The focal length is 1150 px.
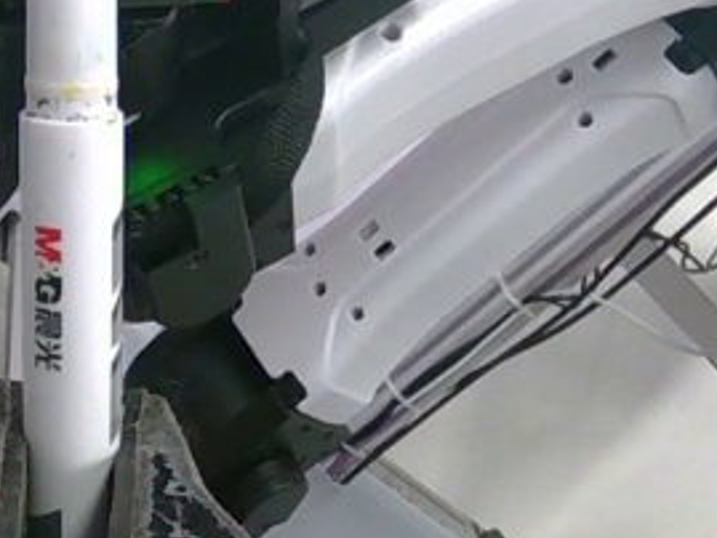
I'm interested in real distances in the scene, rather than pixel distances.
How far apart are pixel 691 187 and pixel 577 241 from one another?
89 mm

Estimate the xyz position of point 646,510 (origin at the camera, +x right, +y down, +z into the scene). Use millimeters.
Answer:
(303, 262, 1326)

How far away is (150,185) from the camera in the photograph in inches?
11.16

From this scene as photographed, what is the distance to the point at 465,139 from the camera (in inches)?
17.45

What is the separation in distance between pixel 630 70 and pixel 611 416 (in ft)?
2.793

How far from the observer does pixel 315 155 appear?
324 millimetres

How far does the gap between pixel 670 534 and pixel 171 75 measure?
1197 mm

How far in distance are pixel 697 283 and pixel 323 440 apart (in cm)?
49.5

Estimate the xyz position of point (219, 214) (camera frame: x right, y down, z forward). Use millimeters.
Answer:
(-36, -14, 291)

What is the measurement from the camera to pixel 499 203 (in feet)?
1.454

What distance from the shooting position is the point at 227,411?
0.458 m

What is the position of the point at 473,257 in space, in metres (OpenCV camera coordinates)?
(0.041, -0.004, 0.451)

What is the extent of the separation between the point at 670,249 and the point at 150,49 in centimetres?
68.8

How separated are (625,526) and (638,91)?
98.1cm

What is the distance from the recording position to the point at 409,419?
85.3 cm

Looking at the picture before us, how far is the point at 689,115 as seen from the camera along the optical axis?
43.5 centimetres

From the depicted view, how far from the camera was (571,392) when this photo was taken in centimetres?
119.6

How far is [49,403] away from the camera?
0.110 m
